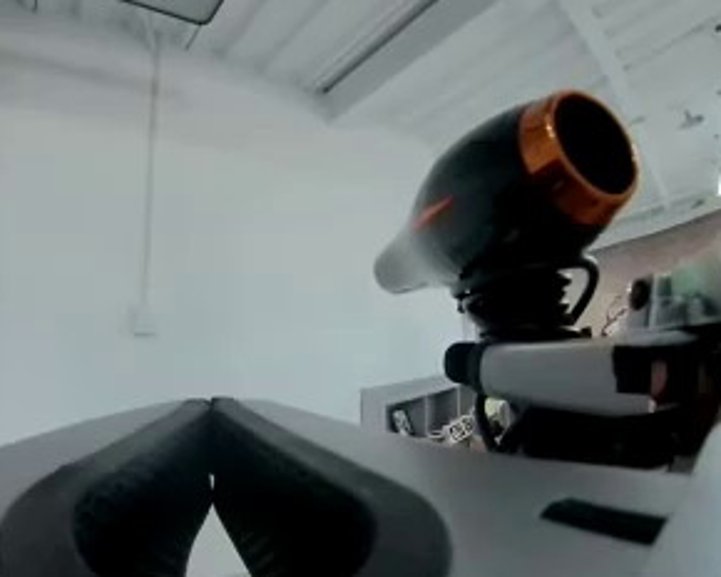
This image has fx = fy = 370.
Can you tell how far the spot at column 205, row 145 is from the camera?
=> Roughly 1324 mm
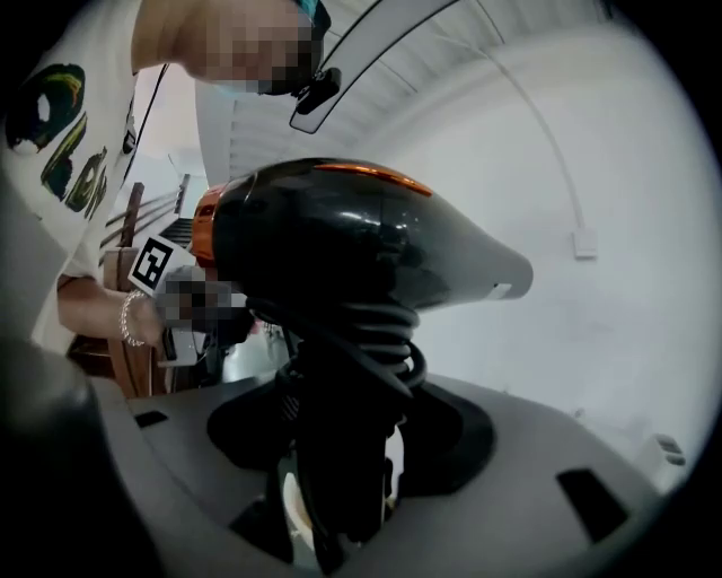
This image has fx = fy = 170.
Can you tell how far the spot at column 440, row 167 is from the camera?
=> Roughly 711 mm
